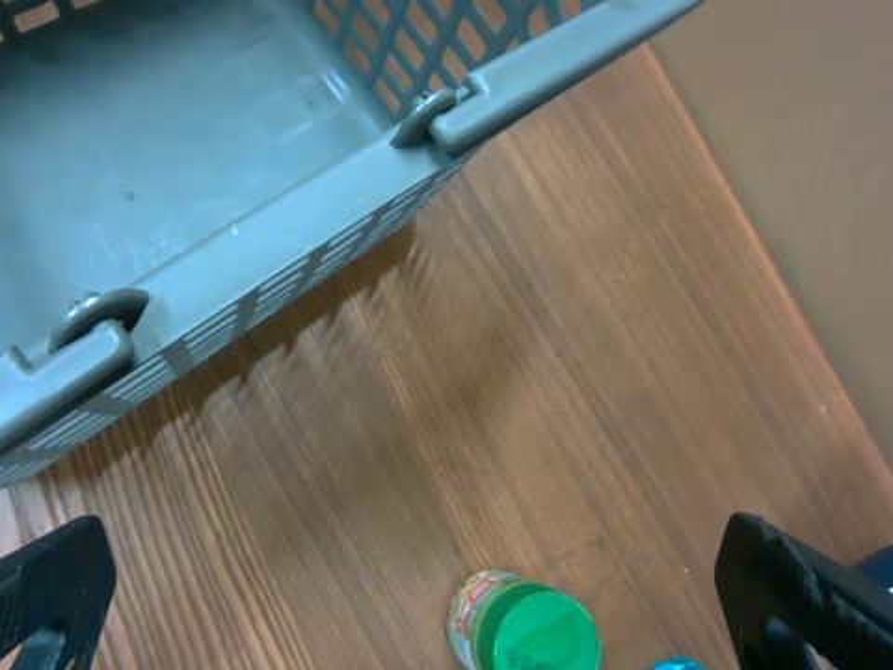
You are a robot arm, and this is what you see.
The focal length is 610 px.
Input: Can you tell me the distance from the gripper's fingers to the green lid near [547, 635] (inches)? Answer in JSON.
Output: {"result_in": 11.2}
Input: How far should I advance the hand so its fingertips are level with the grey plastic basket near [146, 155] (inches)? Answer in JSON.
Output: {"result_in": 12.9}
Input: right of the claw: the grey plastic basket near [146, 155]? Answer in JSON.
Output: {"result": false}
